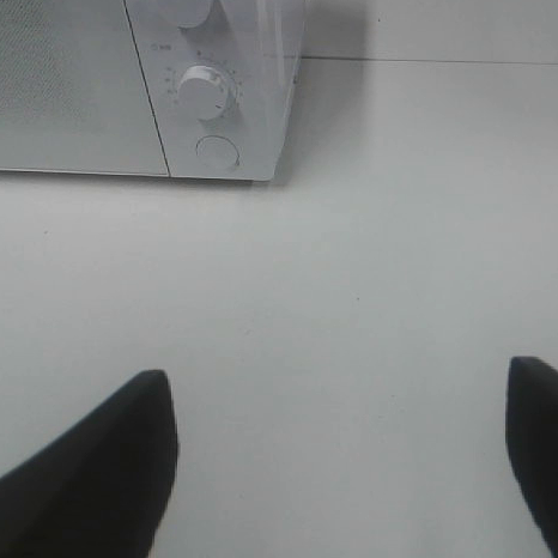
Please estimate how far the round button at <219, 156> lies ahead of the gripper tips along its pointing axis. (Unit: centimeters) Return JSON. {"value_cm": 40.1}
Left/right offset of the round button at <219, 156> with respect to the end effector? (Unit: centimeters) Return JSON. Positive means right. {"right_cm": -8.6}
